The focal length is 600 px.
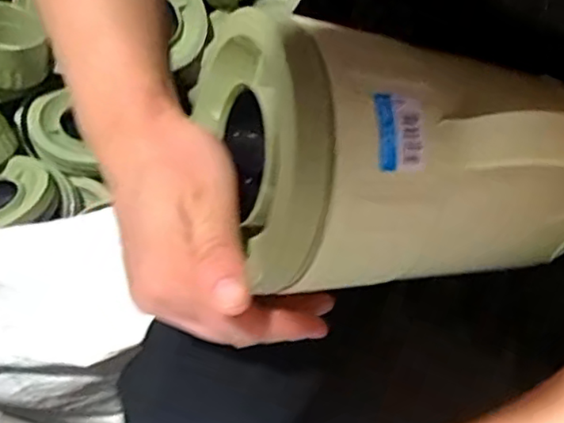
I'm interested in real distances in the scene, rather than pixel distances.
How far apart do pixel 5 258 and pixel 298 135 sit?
0.589 metres

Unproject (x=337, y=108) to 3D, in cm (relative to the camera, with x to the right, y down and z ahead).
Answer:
(2.5, -4.3, 25.2)

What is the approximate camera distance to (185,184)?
0.955 ft

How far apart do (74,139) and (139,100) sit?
22.58 inches

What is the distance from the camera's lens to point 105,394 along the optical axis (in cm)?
74.7

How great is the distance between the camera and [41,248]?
0.777 m

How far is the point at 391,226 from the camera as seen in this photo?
275 millimetres

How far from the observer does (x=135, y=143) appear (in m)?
0.315

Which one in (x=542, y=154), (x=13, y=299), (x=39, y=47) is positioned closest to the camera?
(x=542, y=154)

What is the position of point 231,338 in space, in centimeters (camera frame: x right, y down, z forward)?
(-2.3, 6.4, 30.9)

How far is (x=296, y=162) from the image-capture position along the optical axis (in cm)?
24.2

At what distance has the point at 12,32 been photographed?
2.862 ft

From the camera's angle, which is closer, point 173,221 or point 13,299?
point 173,221

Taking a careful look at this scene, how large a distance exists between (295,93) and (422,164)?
0.219ft

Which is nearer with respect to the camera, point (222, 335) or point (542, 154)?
point (542, 154)

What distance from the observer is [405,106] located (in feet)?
0.876

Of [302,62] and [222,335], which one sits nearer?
[302,62]

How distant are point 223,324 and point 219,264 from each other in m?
0.040

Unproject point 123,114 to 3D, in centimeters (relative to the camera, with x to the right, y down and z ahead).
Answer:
(-7.3, -4.7, 32.1)

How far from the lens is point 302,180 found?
0.244 meters

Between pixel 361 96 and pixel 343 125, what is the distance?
1.8cm

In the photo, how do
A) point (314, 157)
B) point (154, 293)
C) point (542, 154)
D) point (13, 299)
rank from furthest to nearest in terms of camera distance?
point (13, 299), point (154, 293), point (542, 154), point (314, 157)

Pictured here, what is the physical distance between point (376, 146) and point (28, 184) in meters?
0.648
